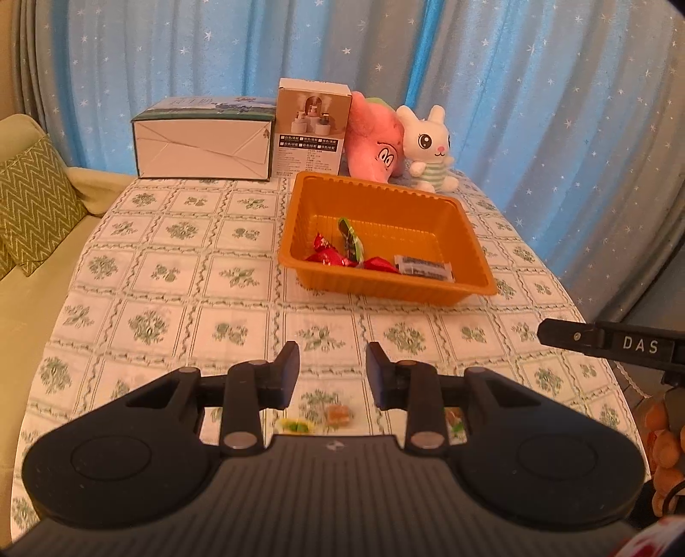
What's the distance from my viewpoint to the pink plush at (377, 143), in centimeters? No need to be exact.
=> 60
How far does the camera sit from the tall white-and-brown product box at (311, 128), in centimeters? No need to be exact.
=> 55
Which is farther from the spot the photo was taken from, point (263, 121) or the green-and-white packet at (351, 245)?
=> point (263, 121)
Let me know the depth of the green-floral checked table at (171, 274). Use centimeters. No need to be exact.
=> 39
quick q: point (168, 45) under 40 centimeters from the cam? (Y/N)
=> N
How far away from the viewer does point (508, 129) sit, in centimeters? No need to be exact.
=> 76
